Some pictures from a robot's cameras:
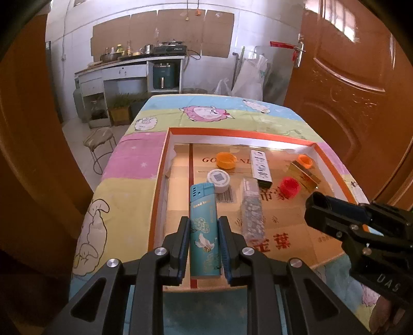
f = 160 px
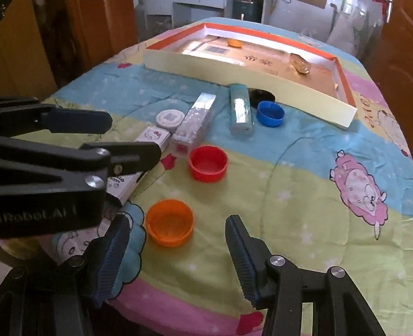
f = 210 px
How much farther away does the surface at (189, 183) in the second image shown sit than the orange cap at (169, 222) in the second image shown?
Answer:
My estimate is 1.1 inches.
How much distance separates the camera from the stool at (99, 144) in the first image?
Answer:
It's about 35.6 inches away.
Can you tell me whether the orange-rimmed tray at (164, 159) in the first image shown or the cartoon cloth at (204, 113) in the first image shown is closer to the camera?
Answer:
The closer one is the orange-rimmed tray.
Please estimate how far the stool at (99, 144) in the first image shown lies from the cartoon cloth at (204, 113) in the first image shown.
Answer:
Around 35.7 inches, point to point.
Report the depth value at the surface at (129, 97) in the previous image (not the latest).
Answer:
Around 59.6 inches.
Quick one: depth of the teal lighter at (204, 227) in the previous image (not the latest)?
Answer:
Roughly 4.5 inches.
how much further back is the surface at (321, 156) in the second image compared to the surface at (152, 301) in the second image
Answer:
The gap is 3.3 inches.
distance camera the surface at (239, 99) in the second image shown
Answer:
8.9 inches.
